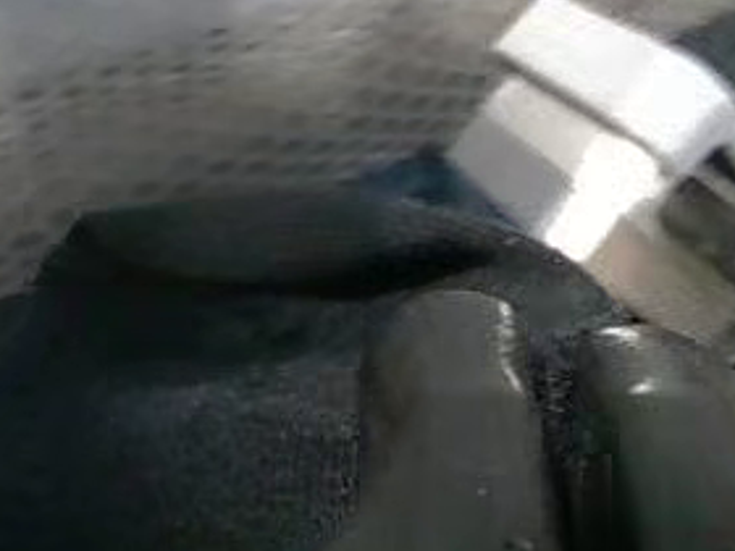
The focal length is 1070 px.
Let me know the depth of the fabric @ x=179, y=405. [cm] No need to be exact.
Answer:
~11 cm
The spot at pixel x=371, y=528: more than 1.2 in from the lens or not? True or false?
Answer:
True
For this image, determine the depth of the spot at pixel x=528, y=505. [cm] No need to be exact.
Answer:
~6 cm
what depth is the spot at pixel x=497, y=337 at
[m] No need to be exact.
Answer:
~0.08 m
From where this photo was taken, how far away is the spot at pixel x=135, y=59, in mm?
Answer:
~199 mm
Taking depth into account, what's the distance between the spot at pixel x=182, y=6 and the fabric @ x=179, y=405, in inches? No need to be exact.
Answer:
~4 in
